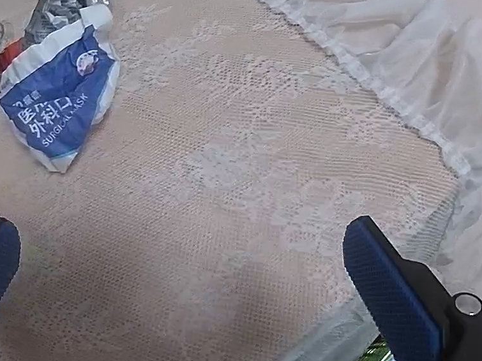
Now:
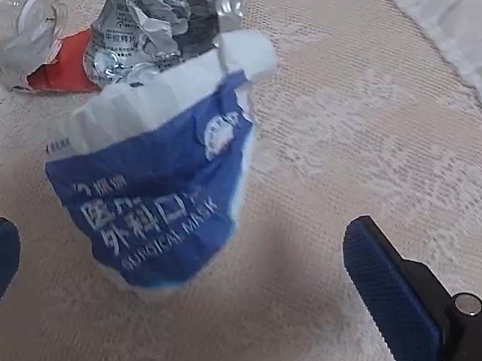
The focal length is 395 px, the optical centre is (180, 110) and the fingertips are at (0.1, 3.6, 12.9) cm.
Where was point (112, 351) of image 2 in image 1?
[48, 215]
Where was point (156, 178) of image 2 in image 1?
[54, 89]
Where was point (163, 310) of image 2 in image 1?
[77, 182]
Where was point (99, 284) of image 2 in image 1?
[38, 176]
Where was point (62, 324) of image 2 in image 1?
[18, 207]
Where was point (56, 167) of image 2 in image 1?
[5, 98]
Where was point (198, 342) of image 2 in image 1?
[98, 196]
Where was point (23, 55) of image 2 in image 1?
out of view
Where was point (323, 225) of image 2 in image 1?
[169, 113]
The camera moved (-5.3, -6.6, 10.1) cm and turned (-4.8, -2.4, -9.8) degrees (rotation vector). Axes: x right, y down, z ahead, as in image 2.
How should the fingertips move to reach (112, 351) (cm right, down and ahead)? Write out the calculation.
Same point in image 1: (48, 215)
Lens distortion: too large to triangulate
Depth ≈ 13.8 cm
Right of the camera ≈ -2.8 cm
Down from the camera ≈ 9.8 cm
From the fingertips = (right, down, depth) − fingertips = (-2.8, 9.8, 13.8) − (0.1, 3.6, 12.9) = (-2.9, 6.2, 0.9) cm
Between the fingers? no
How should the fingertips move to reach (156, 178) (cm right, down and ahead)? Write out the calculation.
Same point in image 1: (54, 89)
Lens distortion: small
With the camera's turn undone = (54, 89) rotated by (4.8, 2.4, 9.8) degrees = (79, 36)
Disparity in y = 36 − 178 = -142 px
Pixels from centre = 36 − 110 = -74 px
Depth = (focal length × move down − pixels from centre × move ahead) / disparity = (395 × (-6.6) − (-74) × 10.1) / (-142) = (-2607 − (-747.4)) / (-142) = -1859.6 / (-142) = 13.1 cm
Right of the camera = (x − centre x) × depth / focal length = (156 − 180) × 13.1 / 395 = -0.8 cm
Down from the camera = (y − centre y) × depth / focal length = (178 − 110) × 13.1 / 395 = 2.3 cm
From the fingertips = (right, down, depth) − fingertips = (-0.8, 2.3, 13.1) − (0.1, 3.6, 12.9) = (-0.9, -1.3, 0.2) cm
Between the fingers? maybe
